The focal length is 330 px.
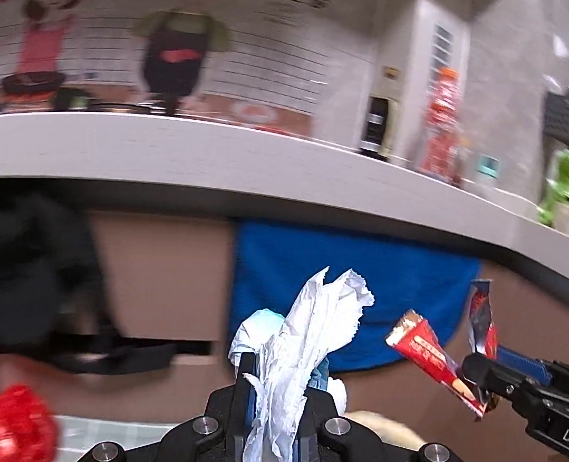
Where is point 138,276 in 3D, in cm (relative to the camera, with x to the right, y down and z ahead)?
(-13.3, 3.9, 27.5)

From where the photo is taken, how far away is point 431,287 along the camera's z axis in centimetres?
38.7

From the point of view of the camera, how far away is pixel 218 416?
76 millimetres

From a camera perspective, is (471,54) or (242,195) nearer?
(242,195)

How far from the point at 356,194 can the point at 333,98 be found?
0.678 m

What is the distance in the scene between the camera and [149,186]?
257 mm

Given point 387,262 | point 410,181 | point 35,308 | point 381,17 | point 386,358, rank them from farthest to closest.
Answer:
point 381,17 → point 386,358 → point 387,262 → point 410,181 → point 35,308

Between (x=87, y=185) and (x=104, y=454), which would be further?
(x=87, y=185)

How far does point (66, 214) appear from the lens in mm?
225

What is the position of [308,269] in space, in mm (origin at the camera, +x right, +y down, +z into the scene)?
(24, 38, 317)

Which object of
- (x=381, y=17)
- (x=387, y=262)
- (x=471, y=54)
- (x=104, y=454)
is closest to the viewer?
(x=104, y=454)

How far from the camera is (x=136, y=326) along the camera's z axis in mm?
285

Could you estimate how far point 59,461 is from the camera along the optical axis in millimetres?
213

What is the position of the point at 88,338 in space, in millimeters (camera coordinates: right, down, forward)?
(-197, 102, 269)

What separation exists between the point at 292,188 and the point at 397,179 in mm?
111

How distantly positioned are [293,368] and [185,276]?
23.2cm

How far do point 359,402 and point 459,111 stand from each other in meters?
0.623

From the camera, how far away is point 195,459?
0.057m

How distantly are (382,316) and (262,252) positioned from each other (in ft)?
0.578

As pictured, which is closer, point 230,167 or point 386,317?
point 230,167

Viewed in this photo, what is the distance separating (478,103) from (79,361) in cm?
98.9

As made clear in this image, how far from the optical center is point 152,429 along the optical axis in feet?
0.995

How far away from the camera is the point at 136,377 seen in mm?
298
